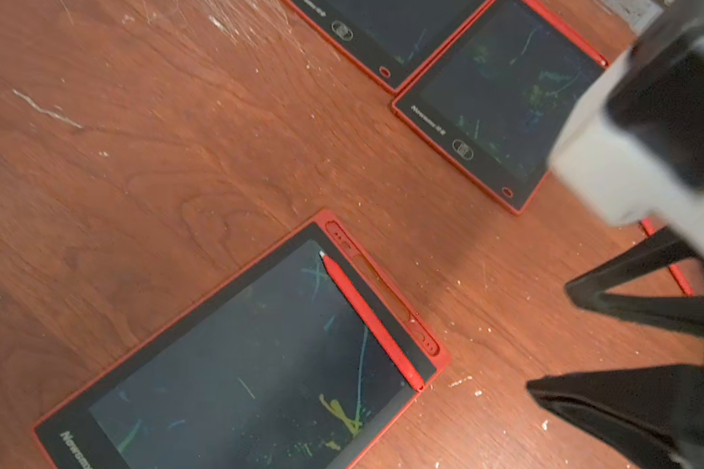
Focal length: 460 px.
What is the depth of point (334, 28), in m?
0.401
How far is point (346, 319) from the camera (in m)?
0.322
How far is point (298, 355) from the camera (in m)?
0.307
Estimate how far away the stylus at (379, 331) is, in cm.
31.5
